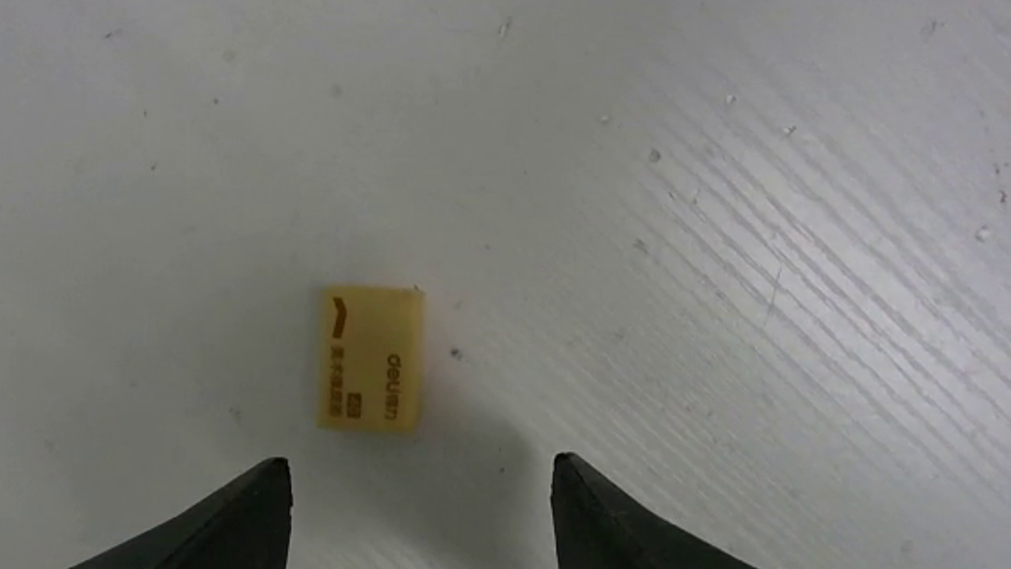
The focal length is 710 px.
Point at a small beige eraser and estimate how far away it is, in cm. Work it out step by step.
Pixel: (372, 356)
Opposite edges: (368, 431), (374, 288)
Size in pixels = √((374 - 368)² + (431 - 288)²) = 143 px
Physical size ≈ 3.2 cm
Depth = focal length · physical size / size in pixels = 710 · 3.2 / 143 = 15.9 cm
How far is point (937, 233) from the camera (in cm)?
15.1
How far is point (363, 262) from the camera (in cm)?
16.4
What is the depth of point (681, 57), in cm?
15.1
